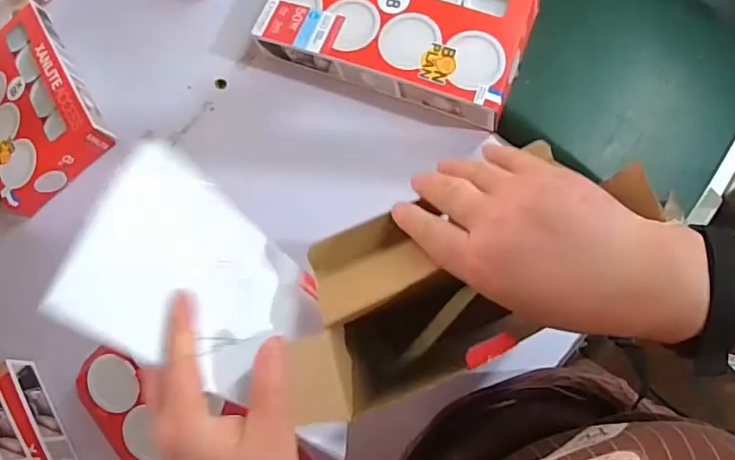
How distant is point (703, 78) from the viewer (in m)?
0.650

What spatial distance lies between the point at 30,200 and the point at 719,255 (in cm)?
79.1

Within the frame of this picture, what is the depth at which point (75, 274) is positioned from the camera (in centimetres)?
30.3

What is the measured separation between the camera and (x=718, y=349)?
256 millimetres

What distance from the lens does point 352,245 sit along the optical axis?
14.90 inches

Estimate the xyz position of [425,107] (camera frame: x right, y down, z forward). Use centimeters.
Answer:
(7.0, -14.2, 67.6)

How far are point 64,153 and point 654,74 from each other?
0.784 metres

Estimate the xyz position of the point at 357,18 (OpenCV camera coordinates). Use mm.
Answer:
(-9, -252, 673)

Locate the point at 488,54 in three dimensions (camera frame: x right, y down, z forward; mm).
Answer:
(140, -194, 634)

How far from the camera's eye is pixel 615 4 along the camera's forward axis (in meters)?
0.699

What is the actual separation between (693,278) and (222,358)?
25.6 centimetres

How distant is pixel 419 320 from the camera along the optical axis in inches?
25.06

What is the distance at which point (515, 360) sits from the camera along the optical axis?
61.5cm

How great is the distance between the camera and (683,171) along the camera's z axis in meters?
0.626

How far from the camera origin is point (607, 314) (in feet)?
0.907
